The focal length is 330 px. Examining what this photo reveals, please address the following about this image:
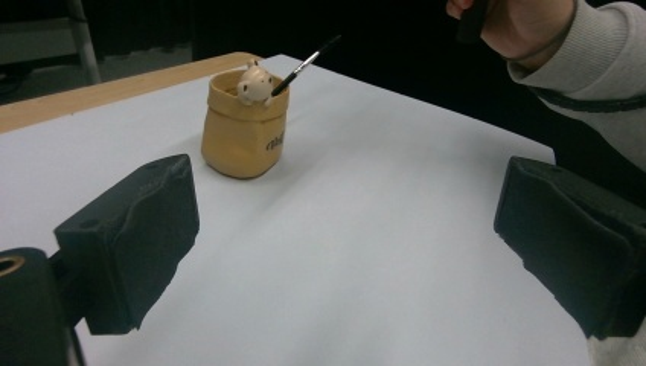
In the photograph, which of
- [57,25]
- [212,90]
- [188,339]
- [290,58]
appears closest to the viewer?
[188,339]

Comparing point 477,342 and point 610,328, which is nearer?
point 610,328

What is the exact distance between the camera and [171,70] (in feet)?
1.766

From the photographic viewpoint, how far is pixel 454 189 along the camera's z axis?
1.205ft

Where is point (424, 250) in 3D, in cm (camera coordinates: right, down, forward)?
(8.5, 5.7, 27.8)

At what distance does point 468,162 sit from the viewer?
0.427 meters

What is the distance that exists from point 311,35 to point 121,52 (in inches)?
67.44

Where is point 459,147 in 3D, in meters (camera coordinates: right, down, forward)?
(0.192, -0.051, 0.464)

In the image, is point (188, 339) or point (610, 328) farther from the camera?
point (188, 339)

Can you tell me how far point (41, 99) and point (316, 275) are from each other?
41.5 cm

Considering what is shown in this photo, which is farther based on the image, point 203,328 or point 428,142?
point 428,142

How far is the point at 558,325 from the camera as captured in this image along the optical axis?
0.239m

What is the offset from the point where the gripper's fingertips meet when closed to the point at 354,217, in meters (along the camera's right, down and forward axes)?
(0.018, 0.029, 0.186)

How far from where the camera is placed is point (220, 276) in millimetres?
222

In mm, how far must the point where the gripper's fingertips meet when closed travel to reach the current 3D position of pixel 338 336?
129

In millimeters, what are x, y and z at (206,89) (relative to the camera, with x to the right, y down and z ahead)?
(-168, -135, 474)

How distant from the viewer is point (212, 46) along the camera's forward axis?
1407mm

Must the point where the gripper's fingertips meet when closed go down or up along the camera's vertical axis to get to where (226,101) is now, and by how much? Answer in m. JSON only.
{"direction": "up", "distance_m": 0.070}

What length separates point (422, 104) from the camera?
583mm

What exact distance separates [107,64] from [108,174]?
2243 millimetres

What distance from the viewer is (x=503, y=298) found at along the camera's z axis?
251mm

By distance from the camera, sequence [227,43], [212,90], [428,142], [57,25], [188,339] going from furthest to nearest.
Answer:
1. [57,25]
2. [227,43]
3. [428,142]
4. [212,90]
5. [188,339]

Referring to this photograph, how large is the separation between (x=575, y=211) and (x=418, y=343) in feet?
0.555

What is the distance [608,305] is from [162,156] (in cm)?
33.9

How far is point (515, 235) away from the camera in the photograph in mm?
82

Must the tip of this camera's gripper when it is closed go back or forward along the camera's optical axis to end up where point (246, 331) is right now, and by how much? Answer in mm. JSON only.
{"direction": "forward", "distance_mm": 83}
